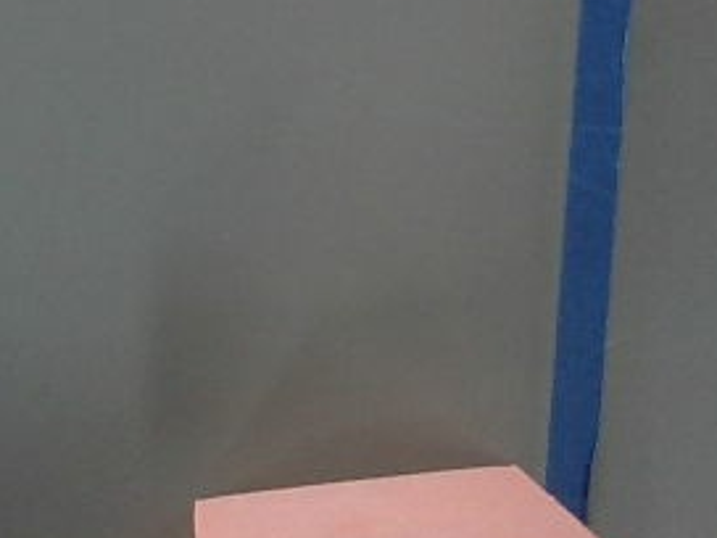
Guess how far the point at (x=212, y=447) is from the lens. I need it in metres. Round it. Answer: 0.23 metres.
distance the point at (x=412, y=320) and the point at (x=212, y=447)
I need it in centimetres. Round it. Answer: 4 centimetres.
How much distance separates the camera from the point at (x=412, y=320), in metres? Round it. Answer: 0.23 metres.
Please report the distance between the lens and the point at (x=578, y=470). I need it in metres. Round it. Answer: 0.24 metres.
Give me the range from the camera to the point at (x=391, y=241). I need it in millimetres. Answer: 233 millimetres.
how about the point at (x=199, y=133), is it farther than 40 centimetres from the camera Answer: No.
